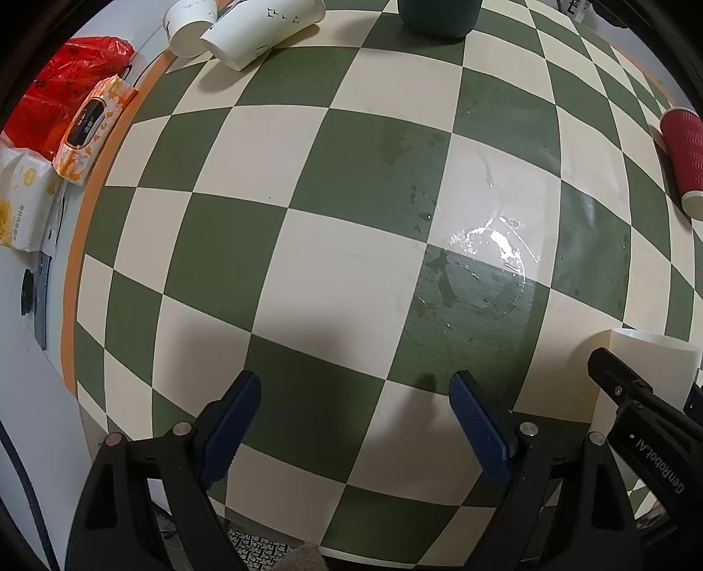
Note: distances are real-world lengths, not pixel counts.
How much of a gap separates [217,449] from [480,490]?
0.512 ft

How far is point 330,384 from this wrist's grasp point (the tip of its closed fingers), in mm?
18

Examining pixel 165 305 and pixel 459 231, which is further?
pixel 165 305

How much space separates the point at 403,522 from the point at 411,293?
151 millimetres

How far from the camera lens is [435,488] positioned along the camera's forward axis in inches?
5.10

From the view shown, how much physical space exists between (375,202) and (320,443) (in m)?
0.14

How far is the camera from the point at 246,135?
0.483 ft

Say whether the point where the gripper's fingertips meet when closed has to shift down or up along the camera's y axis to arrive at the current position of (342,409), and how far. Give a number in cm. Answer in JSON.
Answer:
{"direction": "down", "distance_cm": 2.5}

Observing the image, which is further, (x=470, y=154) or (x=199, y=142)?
(x=199, y=142)

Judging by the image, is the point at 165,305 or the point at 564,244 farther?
the point at 165,305

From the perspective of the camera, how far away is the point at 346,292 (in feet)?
0.45

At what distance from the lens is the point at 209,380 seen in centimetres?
14.7

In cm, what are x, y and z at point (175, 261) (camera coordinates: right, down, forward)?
(-12.0, -2.5, 15.2)

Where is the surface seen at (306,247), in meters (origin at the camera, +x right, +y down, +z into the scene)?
(-0.025, -0.027, 0.141)

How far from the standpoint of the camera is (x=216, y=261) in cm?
14.7

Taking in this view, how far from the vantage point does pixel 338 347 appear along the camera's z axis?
5.43 inches

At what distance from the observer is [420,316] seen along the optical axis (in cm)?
13.3

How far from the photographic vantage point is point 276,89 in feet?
0.48

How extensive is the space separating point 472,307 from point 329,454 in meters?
0.12

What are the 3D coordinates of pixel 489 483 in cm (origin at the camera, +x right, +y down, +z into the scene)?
(8.6, 11.8, 12.5)

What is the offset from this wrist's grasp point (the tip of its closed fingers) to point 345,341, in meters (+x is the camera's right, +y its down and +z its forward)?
(-0.004, -0.013, 0.007)

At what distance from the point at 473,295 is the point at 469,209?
4.6 centimetres

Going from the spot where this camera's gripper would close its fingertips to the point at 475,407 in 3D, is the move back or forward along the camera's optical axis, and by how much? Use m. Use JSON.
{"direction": "back", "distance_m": 0.044}

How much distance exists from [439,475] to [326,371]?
94mm

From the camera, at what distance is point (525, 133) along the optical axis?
0.12 metres
